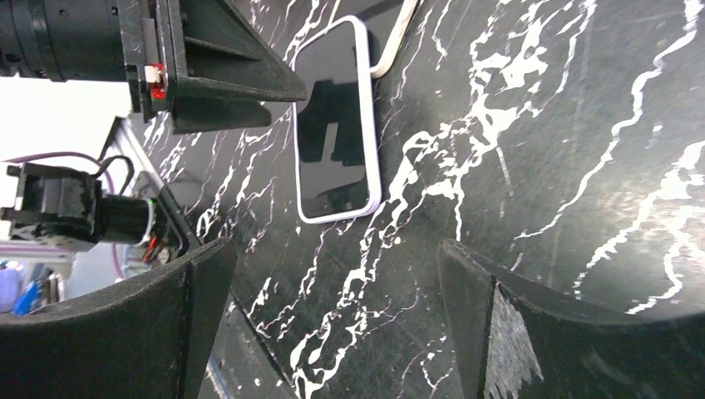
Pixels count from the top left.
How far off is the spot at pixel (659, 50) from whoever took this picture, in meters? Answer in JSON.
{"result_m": 0.168}
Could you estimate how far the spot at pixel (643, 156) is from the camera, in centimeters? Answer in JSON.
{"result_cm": 16.5}
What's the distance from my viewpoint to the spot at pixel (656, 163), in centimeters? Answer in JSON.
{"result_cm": 16.2}
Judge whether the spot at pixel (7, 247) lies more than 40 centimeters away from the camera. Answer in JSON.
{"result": true}
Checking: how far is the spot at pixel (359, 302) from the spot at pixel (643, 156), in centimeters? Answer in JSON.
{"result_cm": 18.1}
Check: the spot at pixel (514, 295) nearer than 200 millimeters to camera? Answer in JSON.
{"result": true}
